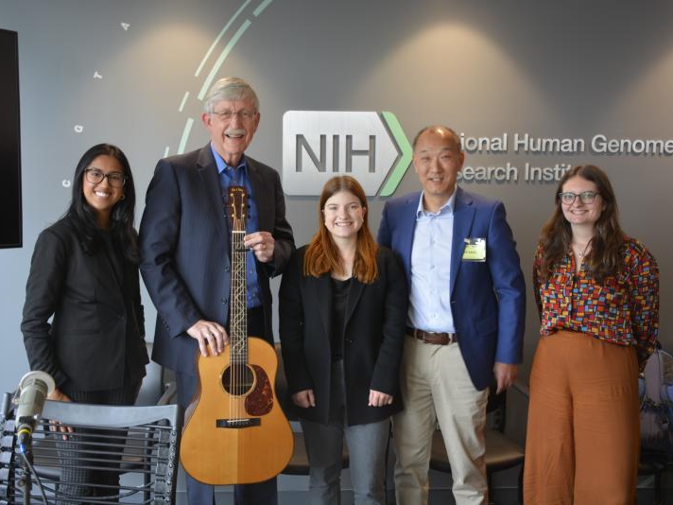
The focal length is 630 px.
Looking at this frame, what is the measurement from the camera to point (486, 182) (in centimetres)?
401

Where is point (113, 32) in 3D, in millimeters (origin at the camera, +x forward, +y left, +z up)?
(3840, 1348, 1331)

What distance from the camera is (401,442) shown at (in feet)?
9.32

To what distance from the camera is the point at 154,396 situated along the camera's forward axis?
12.4ft

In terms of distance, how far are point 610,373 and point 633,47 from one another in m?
2.37

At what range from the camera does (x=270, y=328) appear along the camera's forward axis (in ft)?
8.90

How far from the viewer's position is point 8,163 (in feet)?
6.77

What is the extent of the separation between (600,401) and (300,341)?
4.19 feet

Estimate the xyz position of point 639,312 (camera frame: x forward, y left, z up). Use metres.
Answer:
(2.76, -1.32, -0.26)

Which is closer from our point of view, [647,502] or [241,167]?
[241,167]

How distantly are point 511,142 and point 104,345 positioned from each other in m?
2.73

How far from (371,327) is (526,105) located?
2124 mm

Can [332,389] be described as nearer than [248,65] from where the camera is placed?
Yes

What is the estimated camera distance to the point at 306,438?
2683 millimetres

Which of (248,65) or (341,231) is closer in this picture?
(341,231)

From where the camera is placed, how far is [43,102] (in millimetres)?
3827

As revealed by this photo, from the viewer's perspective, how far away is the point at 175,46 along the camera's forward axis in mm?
3862

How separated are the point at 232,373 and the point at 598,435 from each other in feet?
5.08

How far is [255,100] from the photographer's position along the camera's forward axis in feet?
8.48

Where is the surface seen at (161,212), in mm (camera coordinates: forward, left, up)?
(2534, 701, 161)

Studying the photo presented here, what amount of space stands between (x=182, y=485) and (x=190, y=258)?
207 cm
